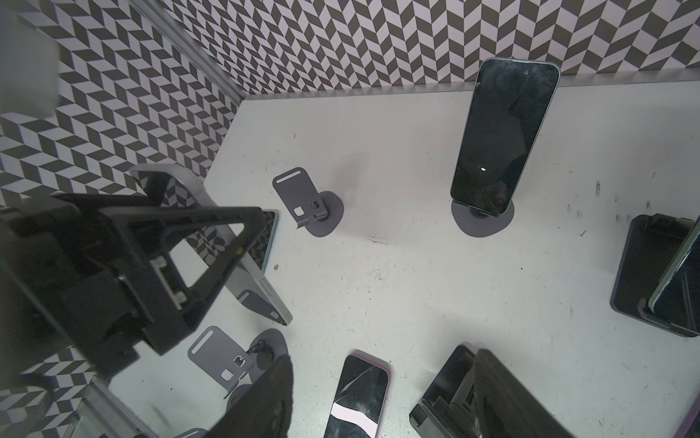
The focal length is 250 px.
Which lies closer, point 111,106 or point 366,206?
point 366,206

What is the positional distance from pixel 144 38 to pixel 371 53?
51.6cm

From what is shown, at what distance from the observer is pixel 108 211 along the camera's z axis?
3.99 inches

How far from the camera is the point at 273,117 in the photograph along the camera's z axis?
610 mm

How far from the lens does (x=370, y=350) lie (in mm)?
356

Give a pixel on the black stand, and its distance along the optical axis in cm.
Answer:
[636, 265], 28.1 cm

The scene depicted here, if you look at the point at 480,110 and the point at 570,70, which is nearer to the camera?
the point at 480,110

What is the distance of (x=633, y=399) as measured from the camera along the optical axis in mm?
252

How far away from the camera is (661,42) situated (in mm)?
327

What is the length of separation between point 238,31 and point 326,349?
25.10 inches

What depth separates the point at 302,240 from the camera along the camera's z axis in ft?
1.510

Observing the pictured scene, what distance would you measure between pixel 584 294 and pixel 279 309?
13.56 inches

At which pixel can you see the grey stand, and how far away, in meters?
(481, 227), 0.357 meters

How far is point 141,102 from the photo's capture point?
1.807 ft

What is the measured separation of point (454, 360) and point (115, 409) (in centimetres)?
67.5

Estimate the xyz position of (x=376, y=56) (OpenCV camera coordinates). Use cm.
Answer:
(0.0, -32.0, 47.6)

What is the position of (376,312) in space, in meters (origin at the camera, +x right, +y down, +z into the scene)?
(0.000, 0.117, 0.370)

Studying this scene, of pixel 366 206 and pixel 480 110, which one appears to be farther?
pixel 366 206

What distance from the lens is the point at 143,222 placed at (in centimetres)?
10.9
